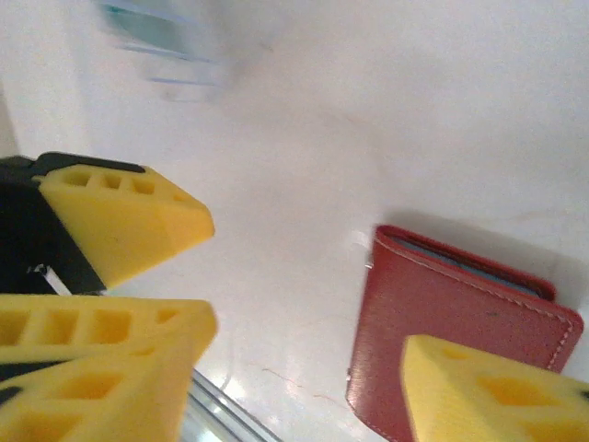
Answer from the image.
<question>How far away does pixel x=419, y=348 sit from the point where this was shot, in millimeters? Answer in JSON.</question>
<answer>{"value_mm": 83}</answer>
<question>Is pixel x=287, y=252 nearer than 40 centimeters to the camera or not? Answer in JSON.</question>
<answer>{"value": true}</answer>
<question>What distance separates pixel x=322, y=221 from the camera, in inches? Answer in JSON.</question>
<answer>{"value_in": 7.6}</answer>
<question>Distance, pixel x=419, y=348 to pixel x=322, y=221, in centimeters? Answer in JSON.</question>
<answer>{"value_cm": 11.5}</answer>
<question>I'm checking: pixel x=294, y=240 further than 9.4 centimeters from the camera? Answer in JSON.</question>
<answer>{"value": true}</answer>
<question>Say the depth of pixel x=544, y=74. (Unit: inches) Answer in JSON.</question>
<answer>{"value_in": 4.5}</answer>
